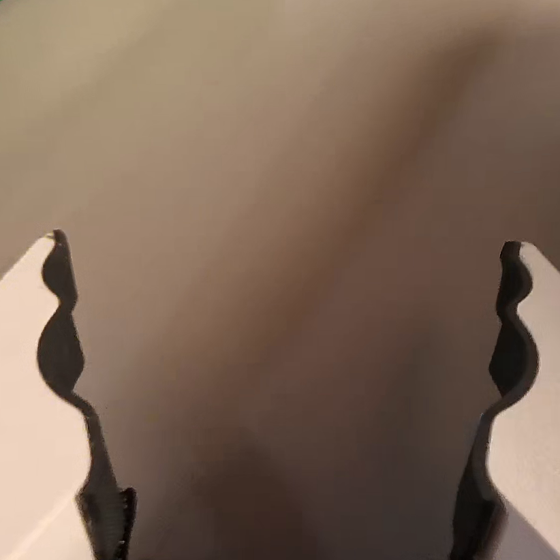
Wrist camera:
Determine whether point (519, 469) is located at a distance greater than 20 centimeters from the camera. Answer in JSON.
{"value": false}

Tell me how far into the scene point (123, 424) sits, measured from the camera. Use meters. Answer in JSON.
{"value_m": 0.154}

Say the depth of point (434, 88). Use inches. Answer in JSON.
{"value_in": 8.4}

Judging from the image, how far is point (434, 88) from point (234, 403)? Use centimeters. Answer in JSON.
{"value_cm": 14.3}

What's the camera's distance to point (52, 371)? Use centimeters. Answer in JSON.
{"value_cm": 9.4}

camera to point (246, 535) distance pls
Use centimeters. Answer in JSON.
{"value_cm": 14.6}

